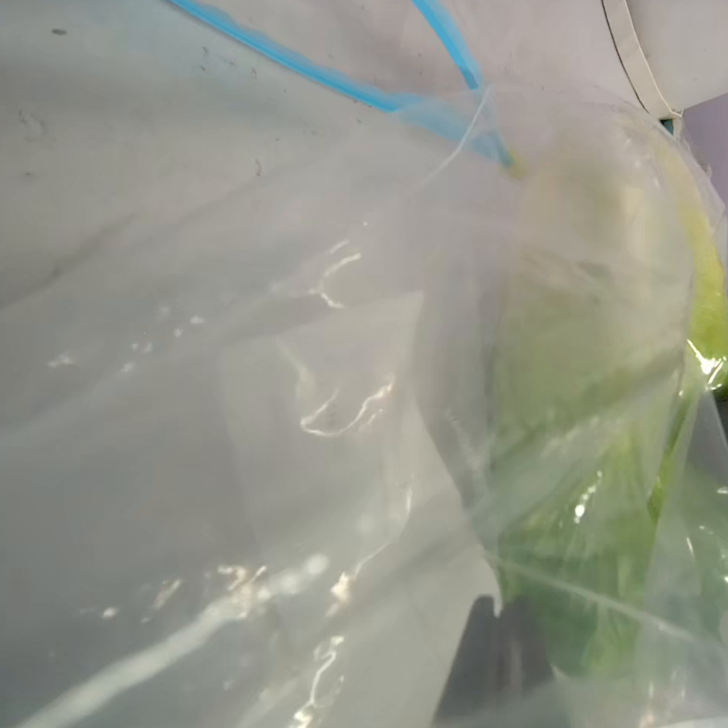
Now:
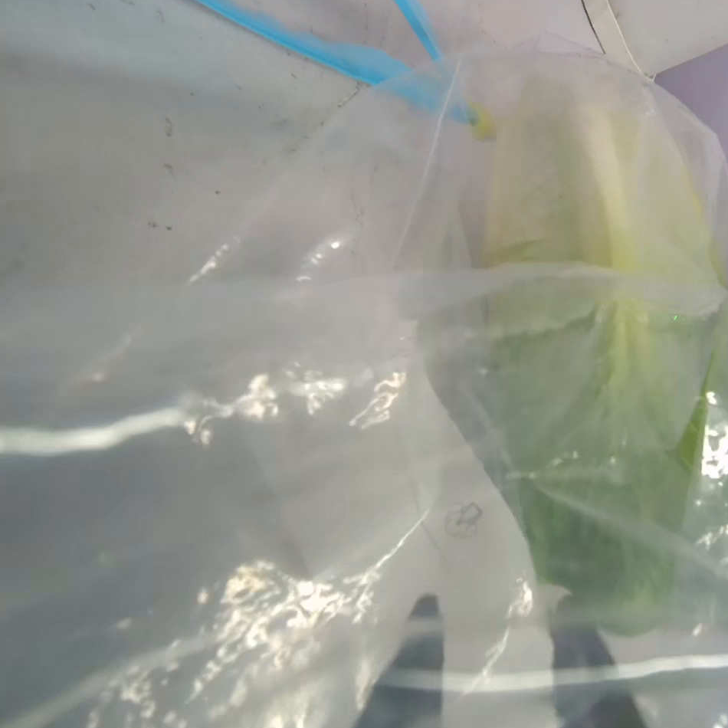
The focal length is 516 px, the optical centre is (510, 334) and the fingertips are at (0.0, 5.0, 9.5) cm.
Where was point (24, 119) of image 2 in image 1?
[151, 164]
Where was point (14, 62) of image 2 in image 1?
[145, 117]
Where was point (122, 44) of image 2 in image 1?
[223, 99]
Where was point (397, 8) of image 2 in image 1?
[448, 55]
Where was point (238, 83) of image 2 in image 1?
[313, 130]
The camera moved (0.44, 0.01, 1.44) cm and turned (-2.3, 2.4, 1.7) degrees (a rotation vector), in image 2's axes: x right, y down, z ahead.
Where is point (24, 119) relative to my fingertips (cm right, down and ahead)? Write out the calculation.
Same point in image 1: (151, 164)
Lens distortion: small
Corrected for the turn = (151, 164) rotated by (2.3, -2.4, -1.7) degrees = (107, 147)
Parallax in x = 107 − 24 = 83 px
Pixels from centre = 107 − 510 = -403 px
Depth = (focal length × move right − pixels from centre × move ahead) / parallax = (516 × 0.44 − (-403) × 1.44) / 83 = (227.04 − (-580.32)) / 83 = 807.36 / 83 = 9.7 cm
Right of the camera ≈ -9.2 cm
Down from the camera ≈ -3.8 cm
From the fingertips = (right, down, depth) − fingertips = (-9.2, -3.8, 9.7) − (0.0, 5.0, 9.5) = (-9.2, -8.8, 0.2) cm
If I closed now, would that point be between the fingertips? no
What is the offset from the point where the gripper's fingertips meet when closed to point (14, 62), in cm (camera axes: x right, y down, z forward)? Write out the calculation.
Same point in image 1: (145, 117)
Lens distortion: small
Corrected for the turn = (145, 117) rotated by (2.3, -2.4, -1.7) degrees = (98, 97)
Parallax in x = 98 − 14 = 84 px
Pixels from centre = 98 − 510 = -412 px
Depth = (focal length × move right − pixels from centre × move ahead) / parallax = (516 × 0.44 − (-412) × 1.44) / 84 = (227.04 − (-593.28)) / 84 = 820.32 / 84 = 9.8 cm
Right of the camera ≈ -9.4 cm
Down from the camera ≈ -4.8 cm
From the fingertips = (right, down, depth) − fingertips = (-9.4, -4.8, 9.8) − (0.0, 5.0, 9.5) = (-9.4, -9.8, 0.3) cm
If I closed now, would that point be between the fingertips? no
